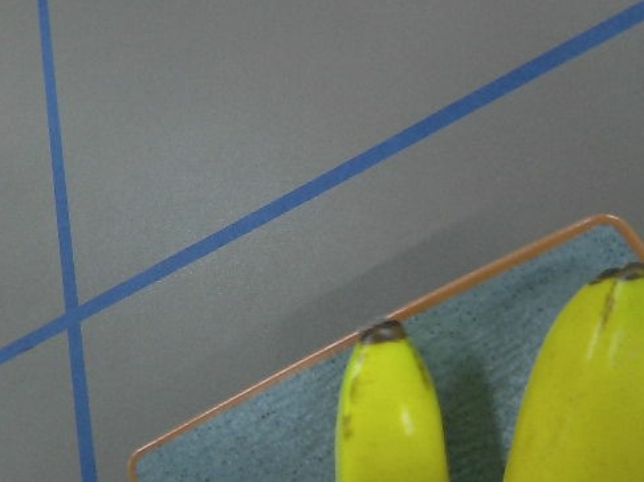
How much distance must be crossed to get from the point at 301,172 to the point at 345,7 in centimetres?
10.1

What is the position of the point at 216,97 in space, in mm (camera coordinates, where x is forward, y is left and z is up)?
(384, 65, 89)

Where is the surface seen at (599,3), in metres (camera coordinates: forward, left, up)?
(0.295, -0.137, 0.118)

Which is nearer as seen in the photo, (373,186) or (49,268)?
(373,186)

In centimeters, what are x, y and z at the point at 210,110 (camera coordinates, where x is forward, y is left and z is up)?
(38.4, 6.9, 8.1)

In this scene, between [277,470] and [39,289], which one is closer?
[277,470]

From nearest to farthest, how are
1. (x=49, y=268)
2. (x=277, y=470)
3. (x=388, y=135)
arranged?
(x=277, y=470)
(x=388, y=135)
(x=49, y=268)

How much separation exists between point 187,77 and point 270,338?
18.2 centimetres

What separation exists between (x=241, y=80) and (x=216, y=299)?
5.35 inches

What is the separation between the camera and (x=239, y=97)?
1.236ft

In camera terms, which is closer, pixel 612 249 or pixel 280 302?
pixel 612 249

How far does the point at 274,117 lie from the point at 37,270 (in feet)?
0.636

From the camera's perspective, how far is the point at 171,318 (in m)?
0.356

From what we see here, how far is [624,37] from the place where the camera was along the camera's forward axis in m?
0.277

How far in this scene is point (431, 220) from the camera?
30.1 cm

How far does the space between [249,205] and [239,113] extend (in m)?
0.060

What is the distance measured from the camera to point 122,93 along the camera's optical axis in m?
0.416

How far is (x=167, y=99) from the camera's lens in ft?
1.312

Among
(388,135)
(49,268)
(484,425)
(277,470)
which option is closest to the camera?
(484,425)

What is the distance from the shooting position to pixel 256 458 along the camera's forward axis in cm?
24.5

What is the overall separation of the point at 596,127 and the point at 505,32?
7.4cm

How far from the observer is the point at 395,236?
307mm

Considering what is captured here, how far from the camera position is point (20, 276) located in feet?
1.387
